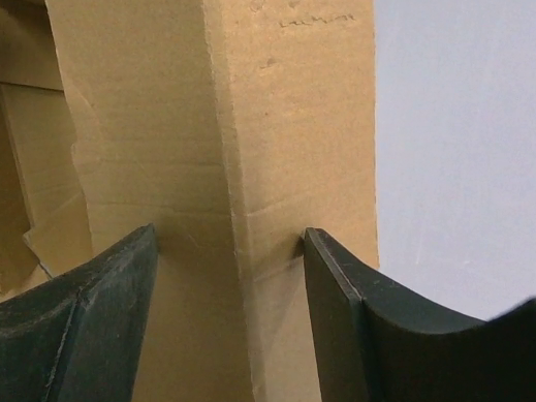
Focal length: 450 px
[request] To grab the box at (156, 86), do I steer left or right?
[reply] left
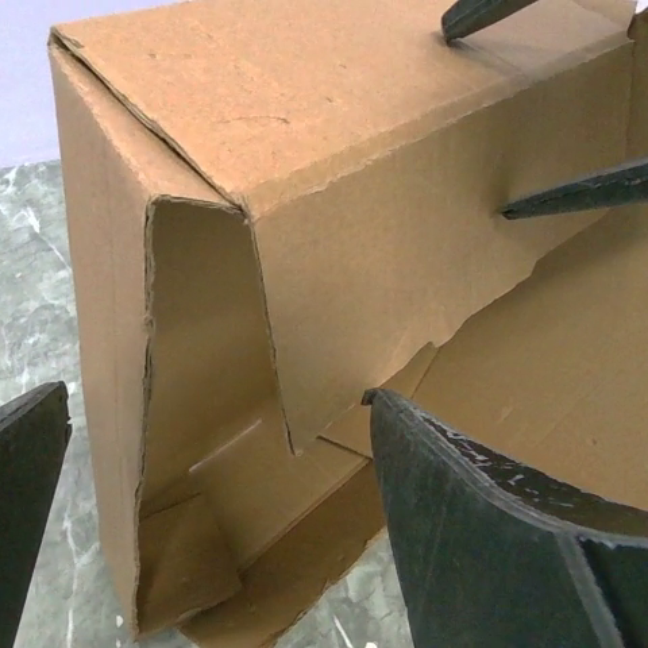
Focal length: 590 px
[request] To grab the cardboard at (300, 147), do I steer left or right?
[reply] right
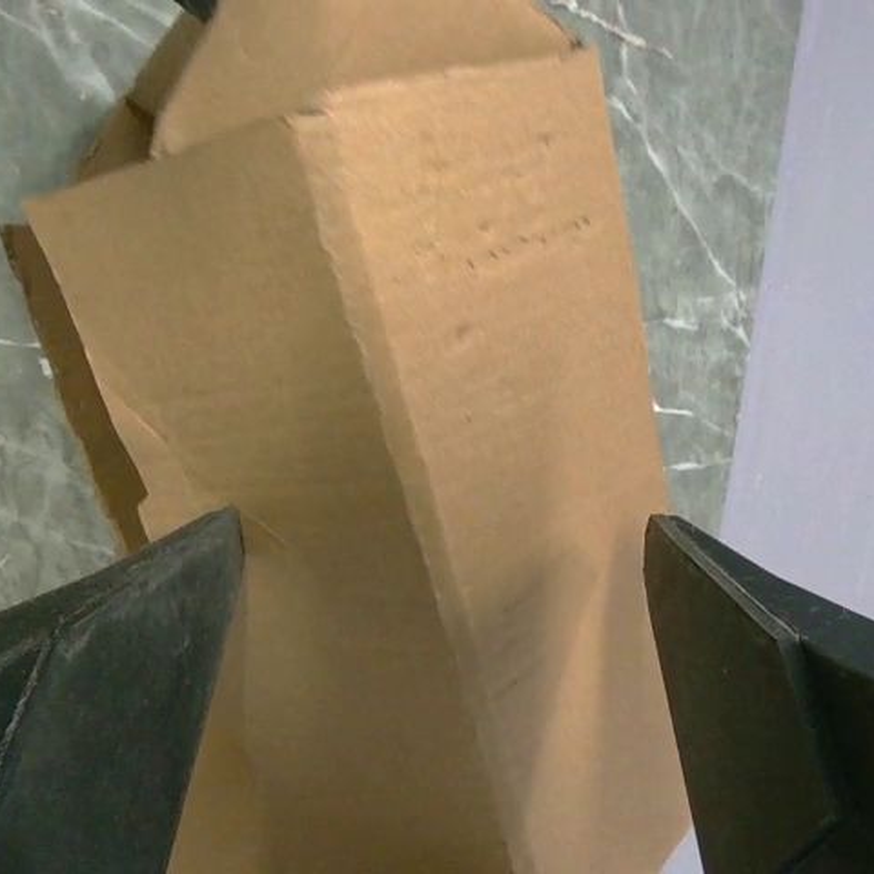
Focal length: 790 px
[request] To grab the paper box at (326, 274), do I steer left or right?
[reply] left
